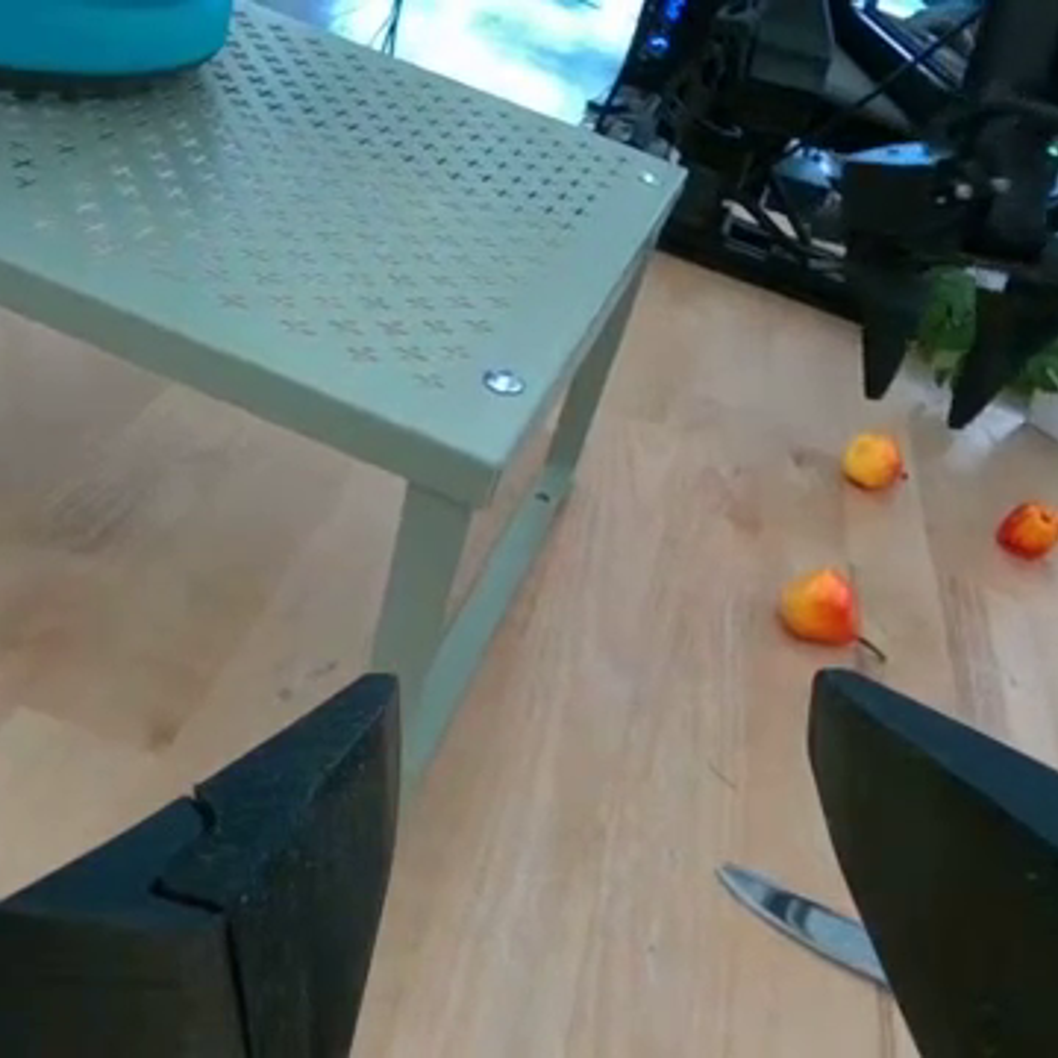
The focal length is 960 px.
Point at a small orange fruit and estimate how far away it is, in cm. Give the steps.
Pixel: (815, 601)
Endpoints: (780, 606), (853, 606)
Size in pixels = 853 - 780 = 73 px
Real size ≈ 3.0 cm
Depth = focal length · real size / size in pixels = 960 · 3.0 / 73 = 39.5 cm
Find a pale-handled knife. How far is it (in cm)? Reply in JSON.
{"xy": [836, 938], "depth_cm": 30.3}
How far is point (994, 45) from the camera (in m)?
0.429
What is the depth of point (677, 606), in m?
0.407
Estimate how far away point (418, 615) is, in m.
0.219
